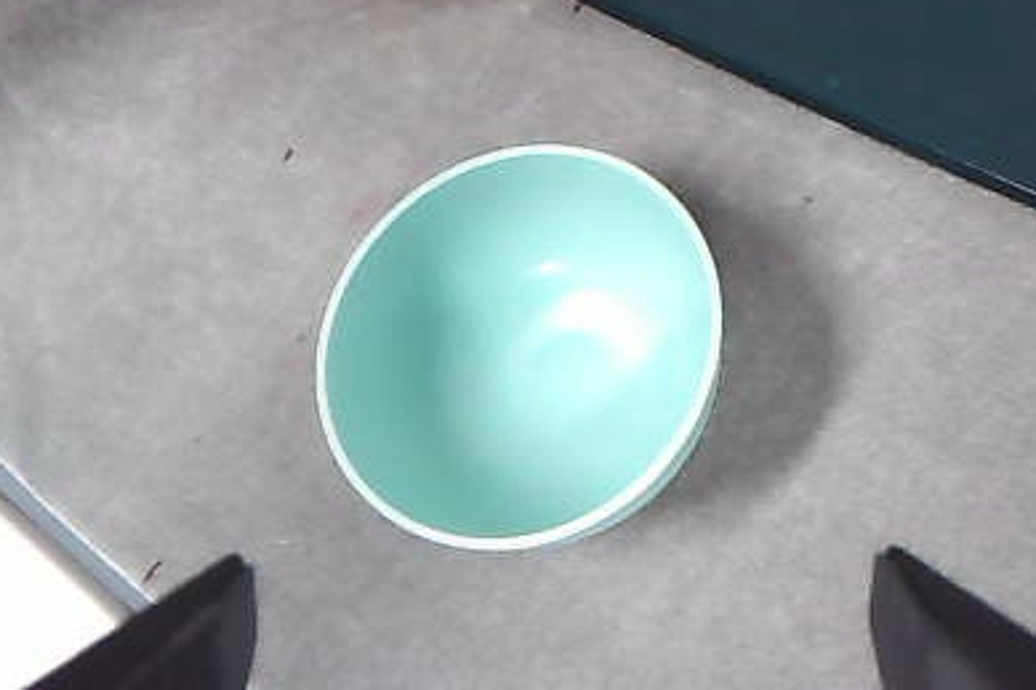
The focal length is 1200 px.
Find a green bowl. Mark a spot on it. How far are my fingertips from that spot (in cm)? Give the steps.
Where the fingertips would meet: at (571, 591), depth: about 12.3 cm
Green bowl: at (525, 321), depth: about 39.7 cm
Forward = object depth - fingertip depth = 39.7 - 12.3 = 27.4 cm
Right of the fingertips: about -1.3 cm
Down from the fingertips: about -2.4 cm
Distance = sqrt(forward^2 + right^2 + down^2) = sqrt(27.4^2 + (-1.3)^2 + (-2.4)^2) = 27.5 cm
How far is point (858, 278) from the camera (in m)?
0.367
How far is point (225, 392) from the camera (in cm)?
42.4
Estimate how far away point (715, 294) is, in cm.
32.0
